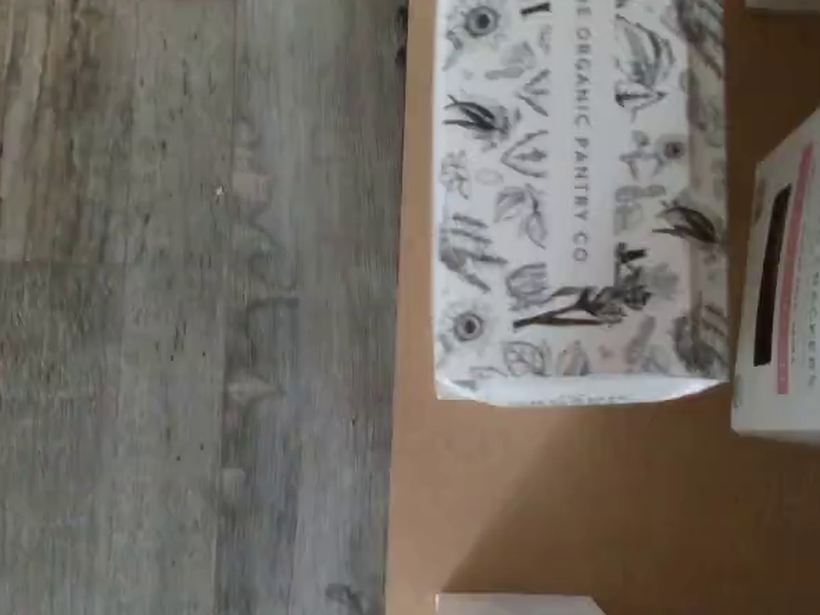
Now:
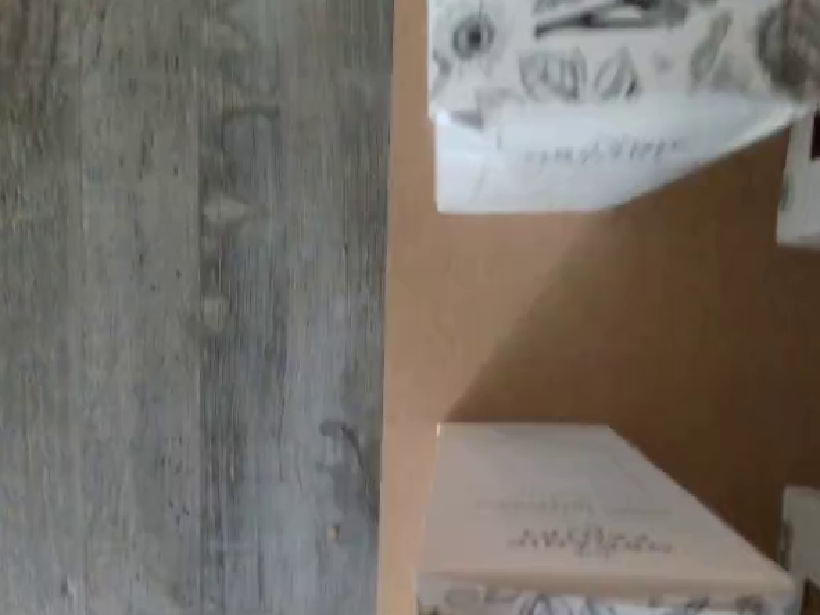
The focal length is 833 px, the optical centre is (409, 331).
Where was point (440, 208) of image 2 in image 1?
[439, 396]
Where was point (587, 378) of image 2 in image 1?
[572, 552]
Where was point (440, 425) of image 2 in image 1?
[438, 595]
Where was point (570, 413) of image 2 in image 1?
[558, 584]
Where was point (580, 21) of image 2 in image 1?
[546, 319]
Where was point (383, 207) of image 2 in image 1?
[388, 386]
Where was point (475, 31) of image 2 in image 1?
[470, 322]
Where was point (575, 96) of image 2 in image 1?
[543, 373]
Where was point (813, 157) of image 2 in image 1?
[756, 364]
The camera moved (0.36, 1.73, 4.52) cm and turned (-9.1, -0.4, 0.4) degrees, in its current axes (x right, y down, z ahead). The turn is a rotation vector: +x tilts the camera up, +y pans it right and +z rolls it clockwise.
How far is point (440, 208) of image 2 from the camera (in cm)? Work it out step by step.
Match in image 1: (439, 396)
Lens distortion: small
Corrected for the turn = (439, 396) rotated by (9.1, 0.4, -0.4) degrees = (445, 263)
Disparity in y = 263 − 208 = 55 px
Pixels from centre = 263 − 331 = -68 px
Depth = (focal length × move down − pixels from centre × move ahead) ÷ disparity = (833 × 1.73 − (-68) × 4.52) ÷ 55 = (1441.09 − (-307.36)) ÷ 55 = 1748.45 ÷ 55 = 31.8 cm
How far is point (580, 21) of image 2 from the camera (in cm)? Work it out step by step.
Match in image 1: (546, 319)
Lens distortion: small
Corrected for the turn = (546, 319) rotated by (9.1, 0.4, -0.4) degrees = (554, 184)
Disparity in y = 184 − 21 = 163 px
Pixels from centre = 184 − 331 = -147 px
Depth = (focal length × move down − pixels from centre × move ahead) ÷ disparity = (833 × 1.73 − (-147) × 4.52) ÷ 163 = (1441.09 − (-664.44)) ÷ 163 = 2105.53 ÷ 163 = 12.9 cm
